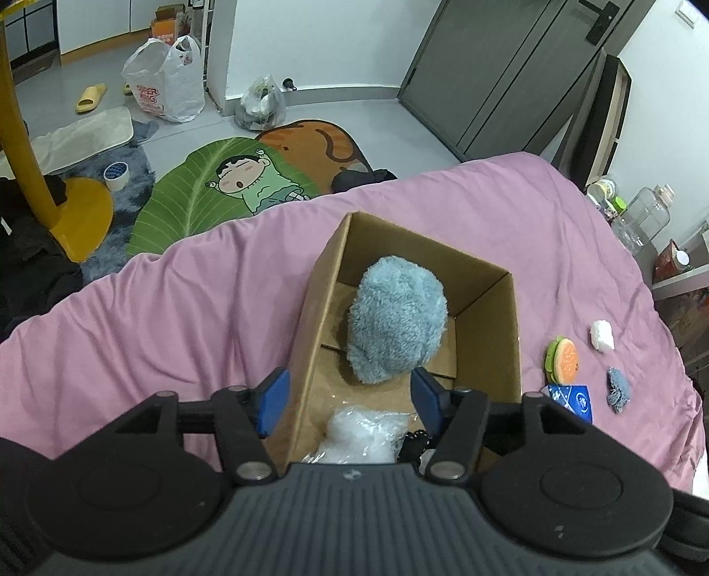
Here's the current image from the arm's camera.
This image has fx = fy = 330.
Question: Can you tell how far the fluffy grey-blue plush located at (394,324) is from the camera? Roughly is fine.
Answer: 23 centimeters

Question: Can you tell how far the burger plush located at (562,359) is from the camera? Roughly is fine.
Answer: 32 centimeters

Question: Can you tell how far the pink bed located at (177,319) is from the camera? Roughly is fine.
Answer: 25 centimeters

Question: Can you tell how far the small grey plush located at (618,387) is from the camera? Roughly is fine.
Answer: 33 centimeters

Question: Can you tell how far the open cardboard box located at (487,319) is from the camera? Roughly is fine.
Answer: 28 centimeters

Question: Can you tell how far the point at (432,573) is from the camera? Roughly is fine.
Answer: 3 centimeters

